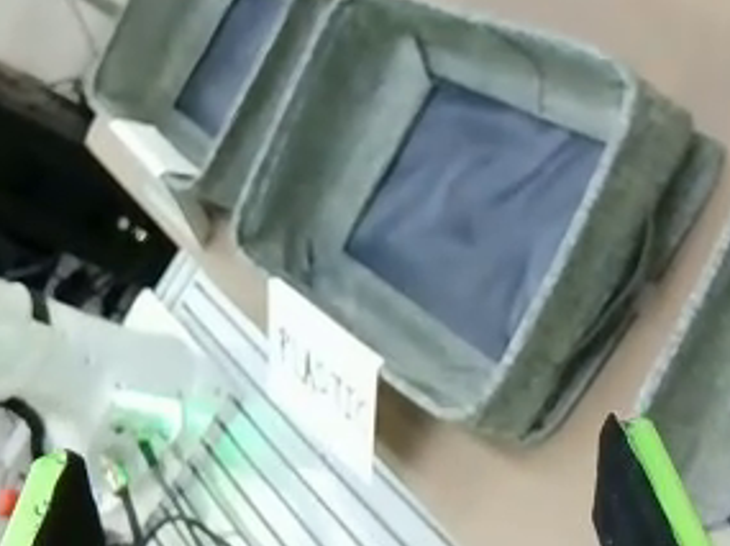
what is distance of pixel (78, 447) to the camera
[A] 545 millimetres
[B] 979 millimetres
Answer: [B] 979 millimetres
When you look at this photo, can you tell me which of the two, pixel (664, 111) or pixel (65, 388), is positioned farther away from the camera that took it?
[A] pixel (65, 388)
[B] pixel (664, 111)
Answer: [A] pixel (65, 388)
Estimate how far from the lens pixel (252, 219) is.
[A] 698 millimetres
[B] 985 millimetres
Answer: [A] 698 millimetres
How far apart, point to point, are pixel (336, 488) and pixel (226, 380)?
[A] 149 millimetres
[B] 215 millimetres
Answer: [B] 215 millimetres
